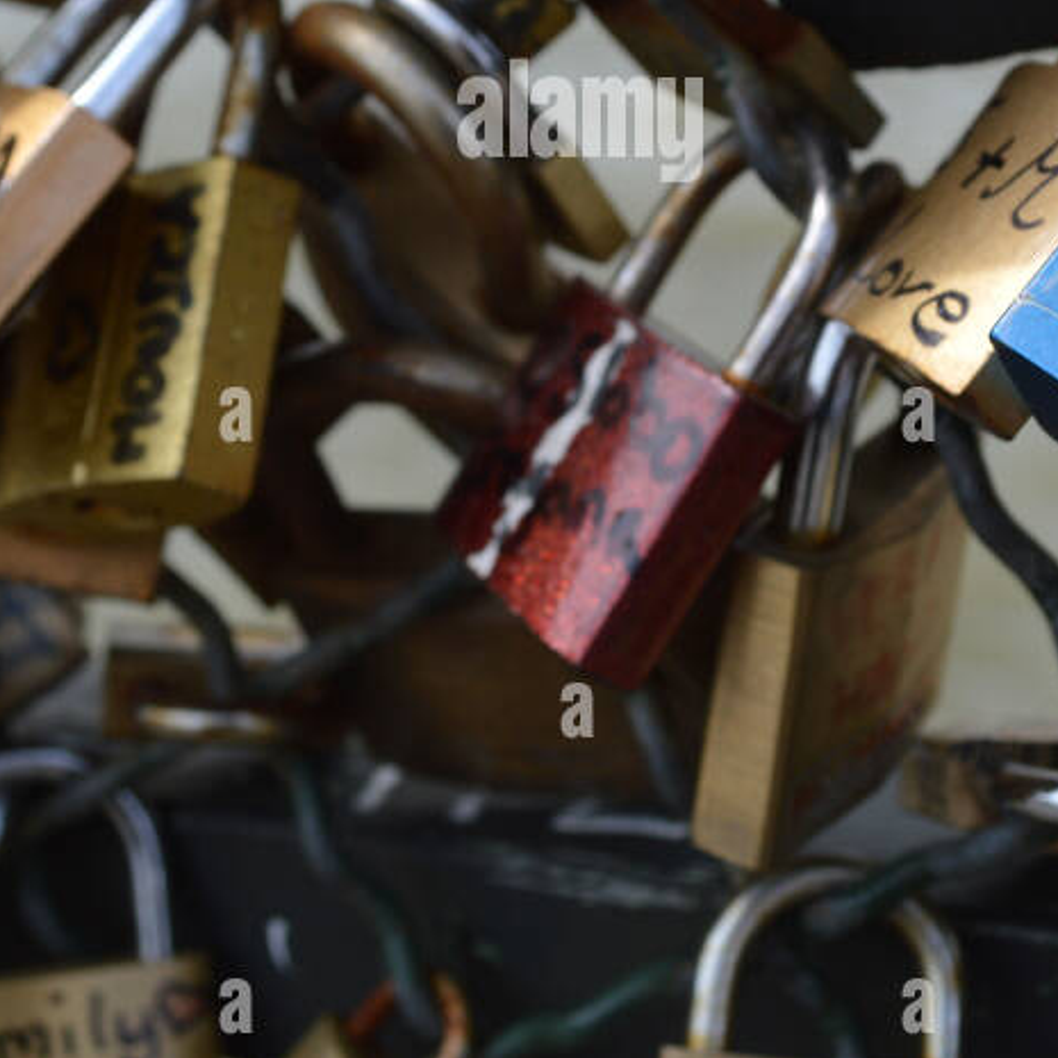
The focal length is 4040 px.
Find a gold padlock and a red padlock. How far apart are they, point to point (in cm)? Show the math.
Gold padlock: pixel (162, 319), depth ≈ 44.3 cm
Red padlock: pixel (638, 444), depth ≈ 42.5 cm
Offset in the image plane ≈ 5.4 cm
Depth offset = 44.3 - 42.5 = 1.8 cm
Distance = √(offset in the image plane² + depth offset²) = √(5.4² + 1.8²) = 5.7 cm
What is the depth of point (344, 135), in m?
0.475
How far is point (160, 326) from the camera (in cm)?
44.3
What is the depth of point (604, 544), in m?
0.423
